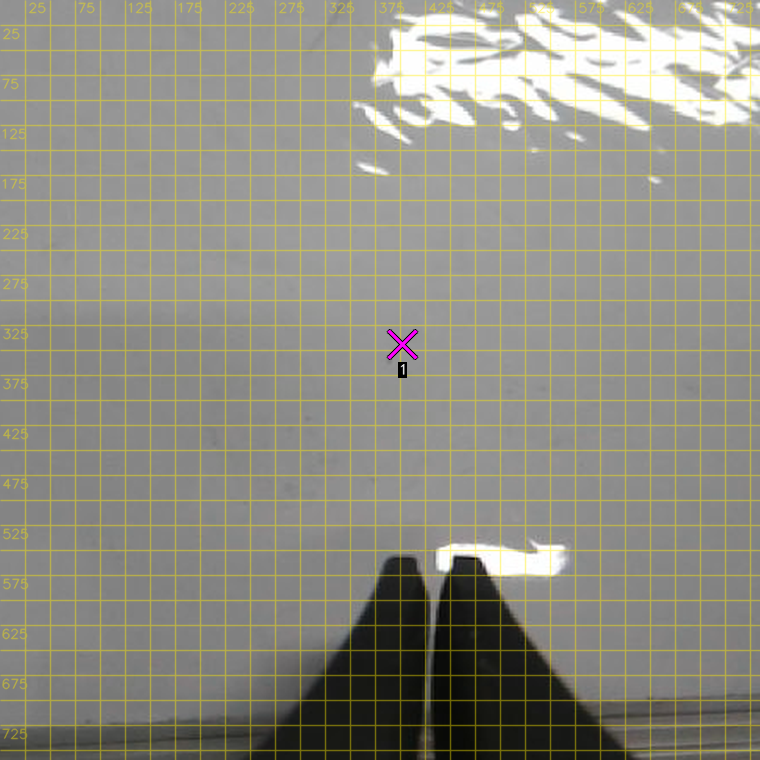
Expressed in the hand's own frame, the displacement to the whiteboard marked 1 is 0.5 cm to the left, 2.3 cm up and 5.2 cm forward.
